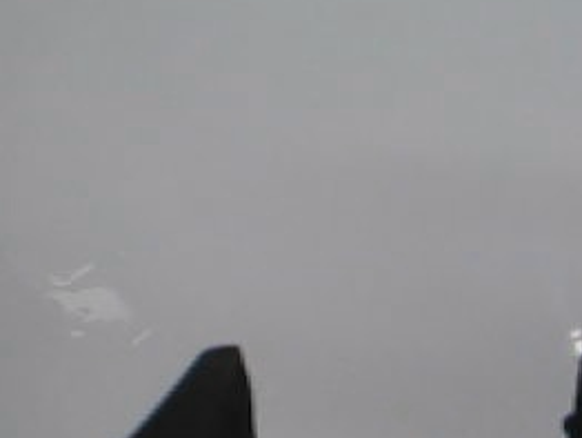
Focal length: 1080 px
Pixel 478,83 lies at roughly 0.411 meters from the camera.
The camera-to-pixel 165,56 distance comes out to 0.451 meters.
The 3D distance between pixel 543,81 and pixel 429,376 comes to 0.121 meters.
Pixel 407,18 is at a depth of 0.418 meters.
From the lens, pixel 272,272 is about 0.439 meters away.
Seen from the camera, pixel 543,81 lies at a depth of 0.403 meters.
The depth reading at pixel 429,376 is 0.421 meters.
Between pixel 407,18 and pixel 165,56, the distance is 0.103 meters.
